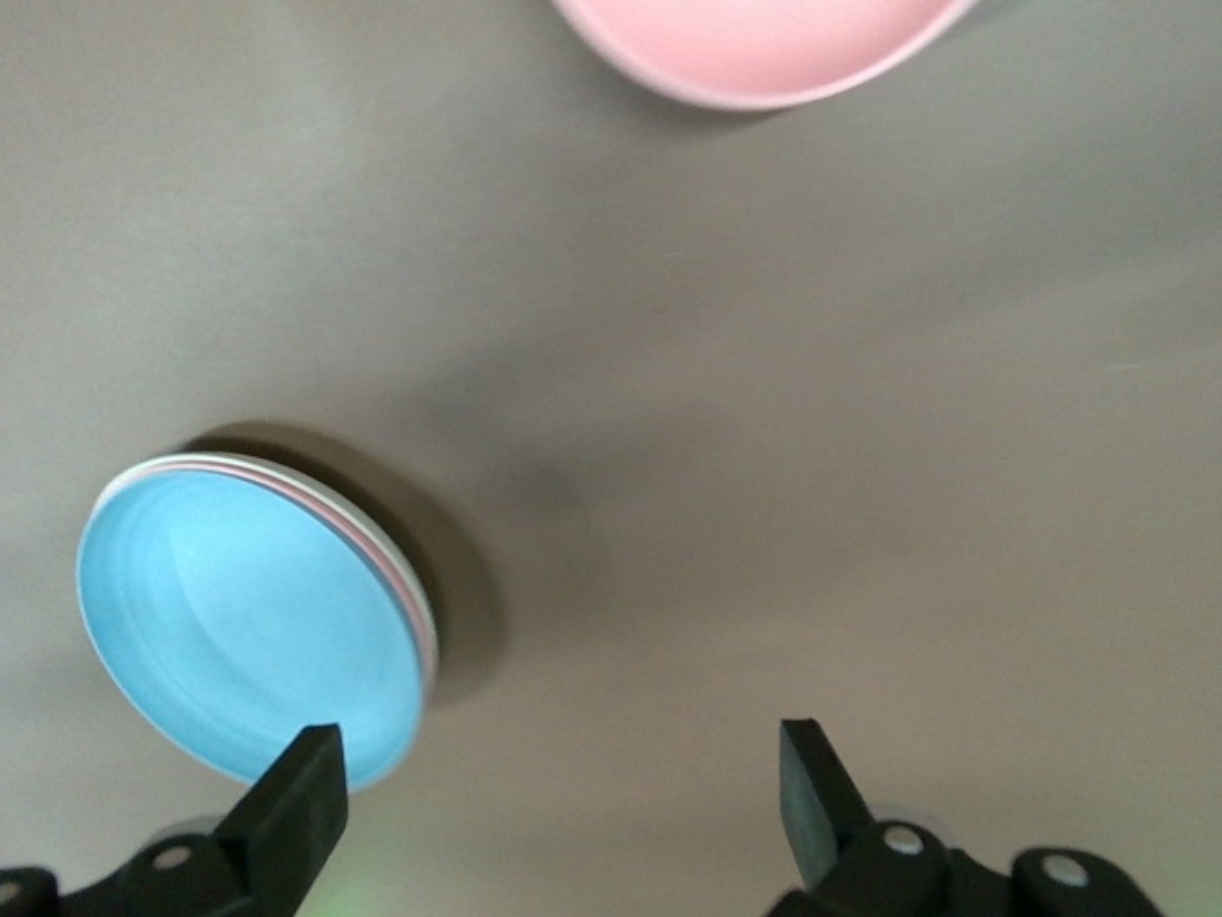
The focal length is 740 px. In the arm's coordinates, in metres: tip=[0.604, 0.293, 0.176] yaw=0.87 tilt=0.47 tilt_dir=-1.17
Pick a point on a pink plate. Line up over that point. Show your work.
Pink plate: at (739, 56)
Where the gripper would land: (677, 394)
Gap right in the picture ≈ 0.018 m
Gap up in the picture ≈ 0.128 m
Picture right, in the arm's axes = (cos(yaw), sin(yaw)) = (cos(0.87), sin(0.87)) = (0.645, 0.764)
Picture up, in the arm's axes = (-sin(yaw), cos(yaw)) = (-0.764, 0.645)
Move = gap right * picture right + gap up * picture up = 0.018 * (0.645, 0.764) + 0.128 * (-0.764, 0.645) = (-0.086, 0.096) m
Goal = tip + move = (0.604, 0.293) + (-0.086, 0.096) = (0.518, 0.389) m
Distance to move = sqrt((-0.086)^2 + 0.096^2) = 0.129 m
Lined up to begin with (within 0.02 m)? 0.129 >= 0.02, so no
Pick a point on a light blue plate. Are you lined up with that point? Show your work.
Light blue plate: at (239, 619)
Where the gripper would land: (677, 394)
Gap right in the picture ≈ -0.237 m
Gap up in the picture ≈ -0.147 m
Picture right, in the arm's axes = (cos(yaw), sin(yaw)) = (cos(0.87), sin(0.87)) = (0.645, 0.764)
Picture up, in the arm's axes = (-sin(yaw), cos(yaw)) = (-0.764, 0.645)
Move = gap right * picture right + gap up * picture up = -0.237 * (0.645, 0.764) + (-0.147) * (-0.764, 0.645) = (-0.041, -0.276) m
Goal = tip + move = (0.604, 0.293) + (-0.041, -0.276) = (0.563, 0.017) m
Distance to move = sqrt((-0.041)^2 + (-0.276)^2) = 0.279 m
Lined up (within 0.02 m)? 0.279 >= 0.02, so no
